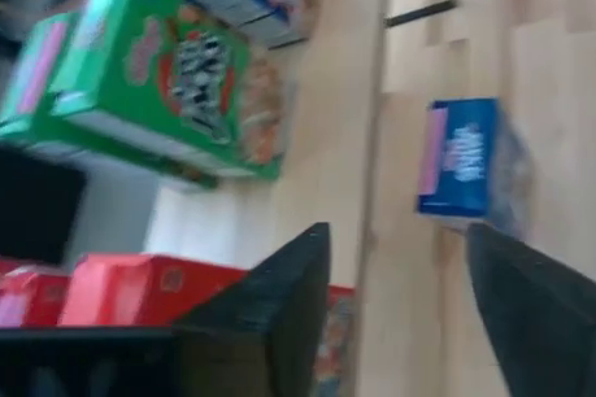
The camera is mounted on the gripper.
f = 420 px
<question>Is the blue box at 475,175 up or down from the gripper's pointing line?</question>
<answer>down</answer>
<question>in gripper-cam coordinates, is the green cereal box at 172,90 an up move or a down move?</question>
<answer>up</answer>
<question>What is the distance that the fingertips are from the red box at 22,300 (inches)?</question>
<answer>5.7</answer>
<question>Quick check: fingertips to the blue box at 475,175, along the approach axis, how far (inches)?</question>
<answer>4.7</answer>
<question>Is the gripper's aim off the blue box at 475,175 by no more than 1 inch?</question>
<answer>nope</answer>
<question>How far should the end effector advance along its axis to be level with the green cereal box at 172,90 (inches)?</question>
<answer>4.6</answer>
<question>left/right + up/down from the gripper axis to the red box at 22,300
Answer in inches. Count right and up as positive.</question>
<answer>-5.3, -1.7</answer>
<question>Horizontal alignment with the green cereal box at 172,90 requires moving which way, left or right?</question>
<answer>left</answer>
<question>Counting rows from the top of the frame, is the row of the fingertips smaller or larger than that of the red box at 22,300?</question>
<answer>smaller</answer>
